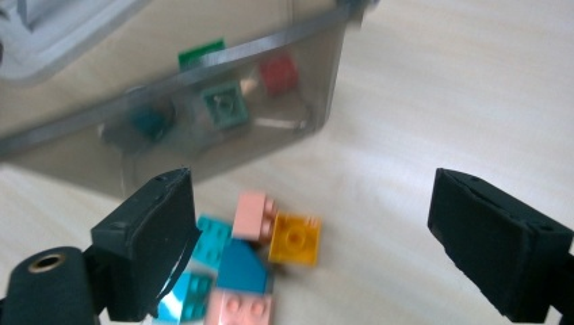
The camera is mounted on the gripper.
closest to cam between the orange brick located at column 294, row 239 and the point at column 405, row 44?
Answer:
Looks like the orange brick located at column 294, row 239.
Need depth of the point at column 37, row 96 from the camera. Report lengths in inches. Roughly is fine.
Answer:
Approximately 13 in.
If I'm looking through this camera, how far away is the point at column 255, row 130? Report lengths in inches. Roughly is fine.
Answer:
That's 8 in.
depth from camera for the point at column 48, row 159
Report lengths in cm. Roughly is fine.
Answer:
Depth: 16 cm.
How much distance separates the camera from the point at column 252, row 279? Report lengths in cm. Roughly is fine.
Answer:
Its depth is about 18 cm.
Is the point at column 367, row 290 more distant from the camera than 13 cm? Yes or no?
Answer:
yes
